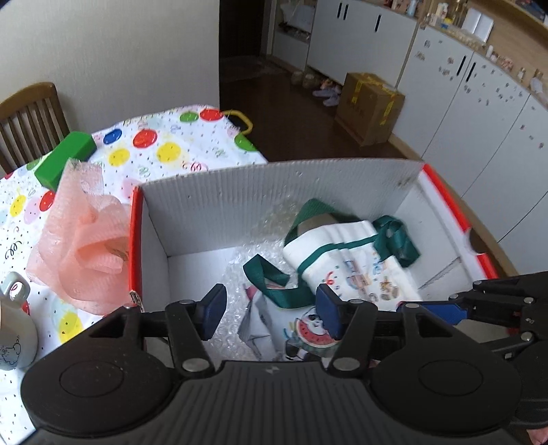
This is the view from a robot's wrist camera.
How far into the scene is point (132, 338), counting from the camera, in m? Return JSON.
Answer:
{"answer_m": 0.069}
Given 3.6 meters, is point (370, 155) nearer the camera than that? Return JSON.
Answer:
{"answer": true}
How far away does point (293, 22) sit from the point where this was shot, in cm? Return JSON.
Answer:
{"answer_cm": 198.3}
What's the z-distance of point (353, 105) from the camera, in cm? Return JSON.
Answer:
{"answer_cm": 152.0}
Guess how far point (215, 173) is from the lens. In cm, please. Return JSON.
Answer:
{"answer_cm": 18.4}
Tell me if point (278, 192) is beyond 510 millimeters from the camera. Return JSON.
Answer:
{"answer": false}
